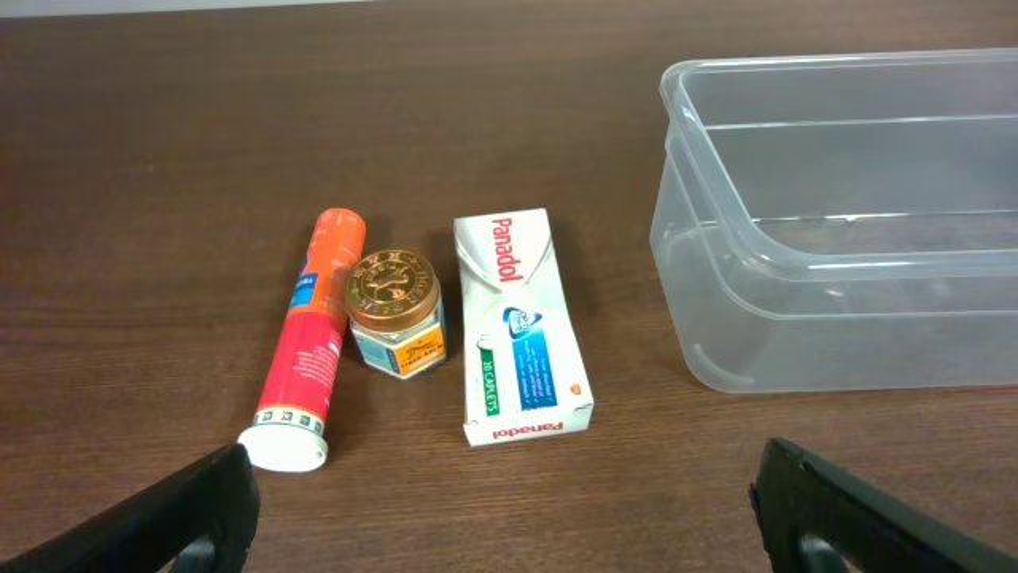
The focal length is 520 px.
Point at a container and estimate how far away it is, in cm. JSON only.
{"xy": [835, 228], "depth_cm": 31.0}
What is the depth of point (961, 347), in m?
0.215
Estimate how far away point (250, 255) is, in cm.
30.4
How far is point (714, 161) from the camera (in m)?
0.199
